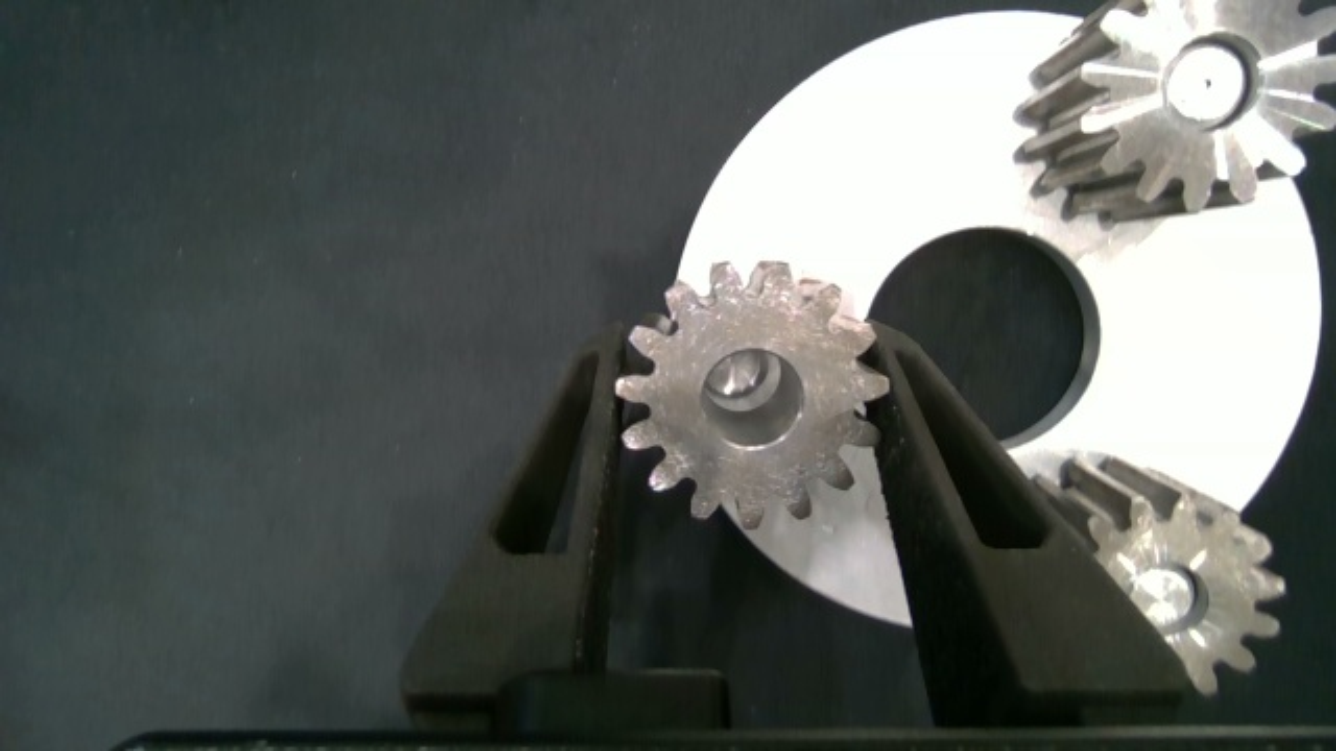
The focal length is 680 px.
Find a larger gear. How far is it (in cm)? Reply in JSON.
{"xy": [758, 386], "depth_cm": 11.6}
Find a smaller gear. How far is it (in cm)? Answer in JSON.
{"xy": [1180, 551], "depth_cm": 12.4}
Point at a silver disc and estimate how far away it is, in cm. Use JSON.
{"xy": [873, 167], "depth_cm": 14.5}
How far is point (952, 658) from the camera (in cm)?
7.9
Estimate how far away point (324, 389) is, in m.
0.178
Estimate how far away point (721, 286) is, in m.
0.099
